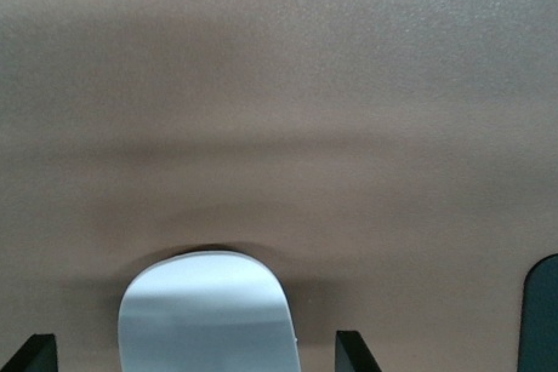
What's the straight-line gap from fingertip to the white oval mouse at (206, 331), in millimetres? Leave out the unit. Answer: 9
